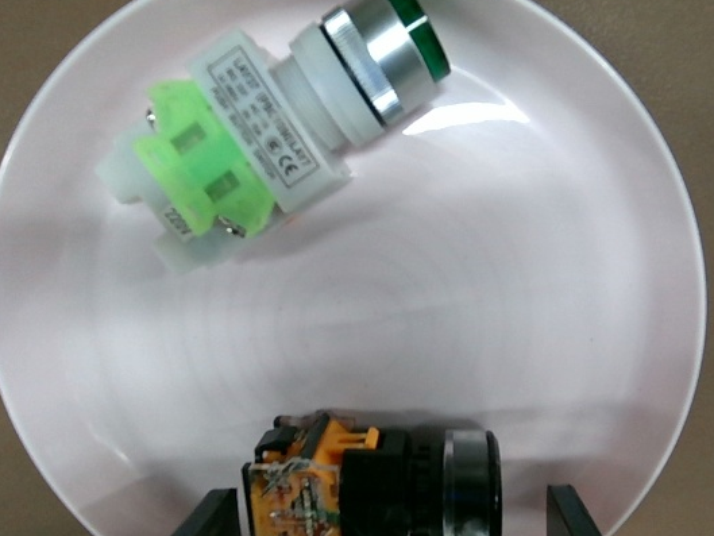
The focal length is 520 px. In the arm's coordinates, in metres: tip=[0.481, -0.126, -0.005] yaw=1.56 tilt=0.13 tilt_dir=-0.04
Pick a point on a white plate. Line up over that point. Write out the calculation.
White plate: pixel (500, 277)
Going straight down, the gripper lands at: (392, 496)
Error right in the image ≈ 0.032 m
Error up in the image ≈ 0.069 m
Image right, in the arm's axes = (cos(yaw), sin(yaw)) = (cos(1.56), sin(1.56)) = (0.011, 1.000)
Image up, in the arm's axes = (-sin(yaw), cos(yaw)) = (-1.000, 0.011)
Move = error right · image right + error up · image up = 0.032 · (0.011, 1.000) + 0.069 · (-1.000, 0.011) = (-0.069, 0.033) m
New position = tip + move = (0.481, -0.126) + (-0.069, 0.033) = (0.412, -0.093) m
Length of the move = √((-0.069)² + 0.033²) = 0.076 m
Lined up to begin with (within 0.02 m)? 0.076 ≥ 0.02, so no
